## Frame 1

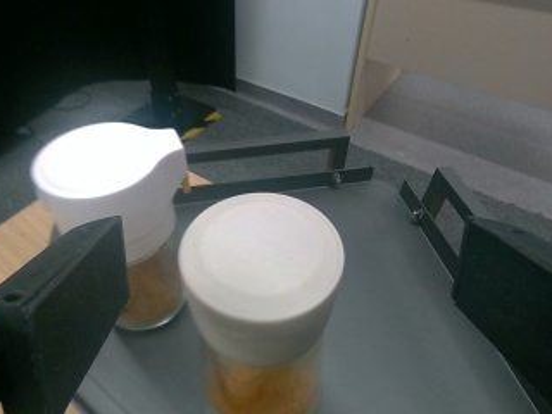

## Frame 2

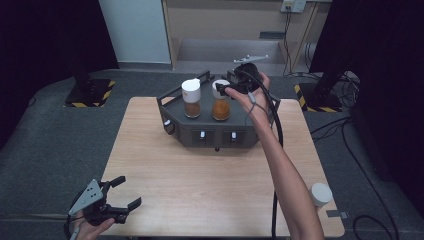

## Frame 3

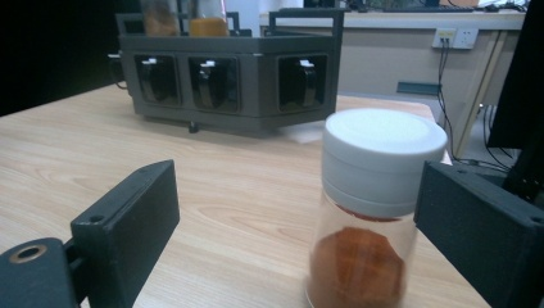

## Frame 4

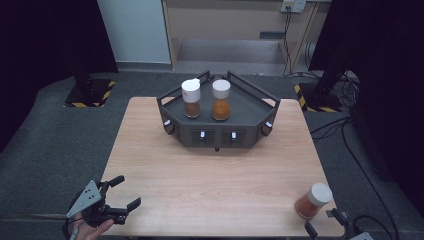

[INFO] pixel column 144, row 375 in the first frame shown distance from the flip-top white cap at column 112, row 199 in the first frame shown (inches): 5.2
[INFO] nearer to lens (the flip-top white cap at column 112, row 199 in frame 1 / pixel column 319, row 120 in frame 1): flip-top white cap at column 112, row 199 in frame 1
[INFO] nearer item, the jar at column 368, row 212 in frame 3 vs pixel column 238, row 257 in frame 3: jar at column 368, row 212 in frame 3
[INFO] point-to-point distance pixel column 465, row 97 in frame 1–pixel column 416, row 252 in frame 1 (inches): 76.4
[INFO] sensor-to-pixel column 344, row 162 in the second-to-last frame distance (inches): 5.9
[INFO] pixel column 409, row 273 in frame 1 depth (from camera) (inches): 13.3
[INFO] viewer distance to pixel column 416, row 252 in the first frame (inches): 13.9
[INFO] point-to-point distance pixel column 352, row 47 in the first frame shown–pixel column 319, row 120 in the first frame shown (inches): 16.7
